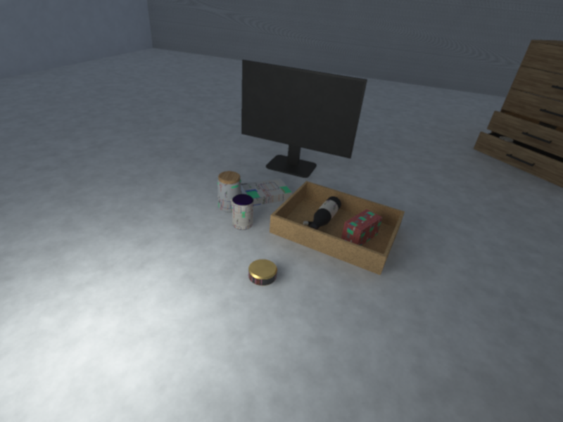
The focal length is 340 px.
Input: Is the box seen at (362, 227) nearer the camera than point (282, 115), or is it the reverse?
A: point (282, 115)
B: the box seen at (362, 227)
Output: B: the box seen at (362, 227)
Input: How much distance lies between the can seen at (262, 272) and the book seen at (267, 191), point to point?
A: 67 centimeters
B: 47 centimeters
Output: B: 47 centimeters
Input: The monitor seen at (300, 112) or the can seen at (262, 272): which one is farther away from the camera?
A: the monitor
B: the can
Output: A: the monitor
